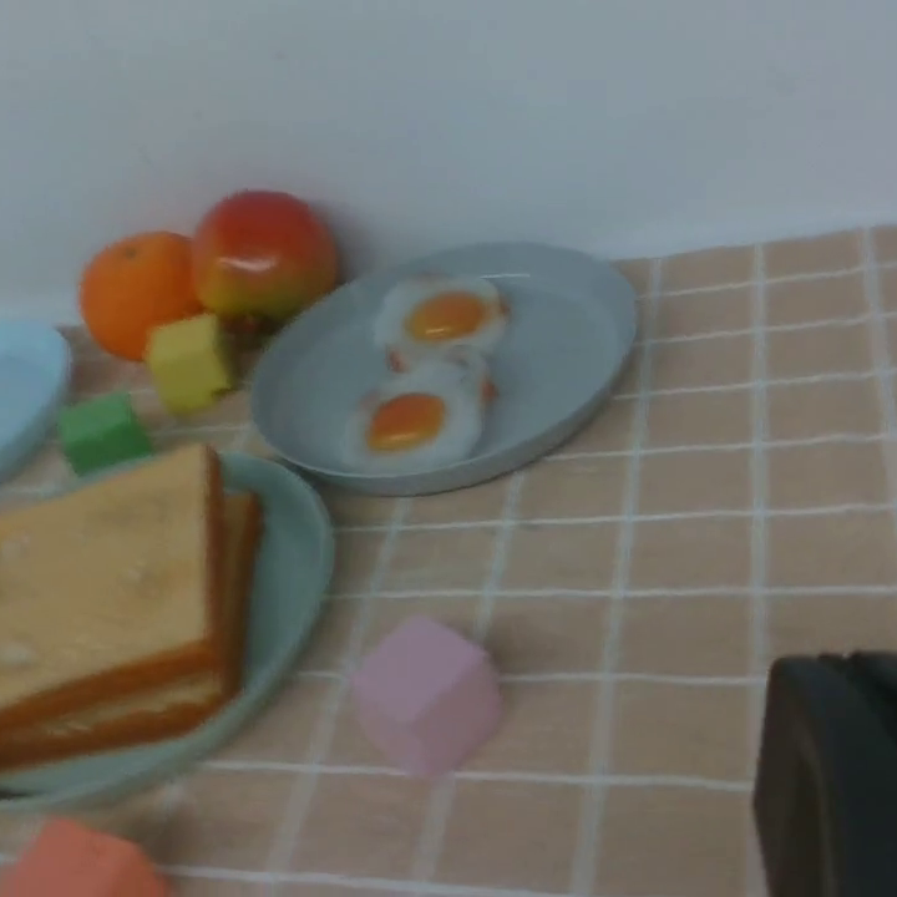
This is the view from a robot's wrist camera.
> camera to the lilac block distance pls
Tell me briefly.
From where the picture was taken, the lilac block is about 356 mm away.
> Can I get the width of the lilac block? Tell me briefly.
The breadth of the lilac block is about 46 mm.
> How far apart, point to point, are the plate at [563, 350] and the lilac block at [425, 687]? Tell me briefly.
The straight-line distance between the plate at [563, 350] and the lilac block at [425, 687] is 226 mm.
